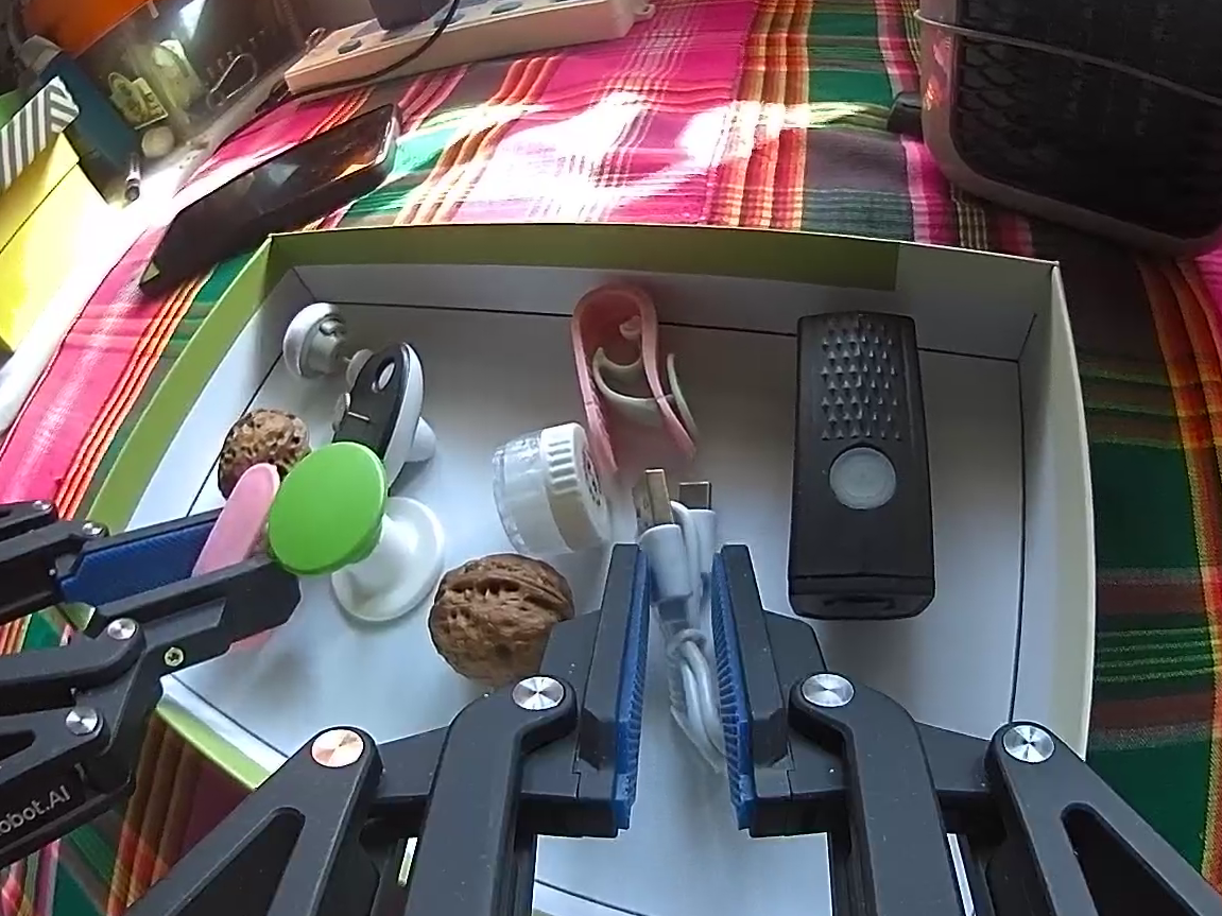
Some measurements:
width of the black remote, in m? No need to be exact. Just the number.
0.03
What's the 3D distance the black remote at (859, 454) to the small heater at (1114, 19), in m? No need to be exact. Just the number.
0.13
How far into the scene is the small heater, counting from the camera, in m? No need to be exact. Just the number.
0.12
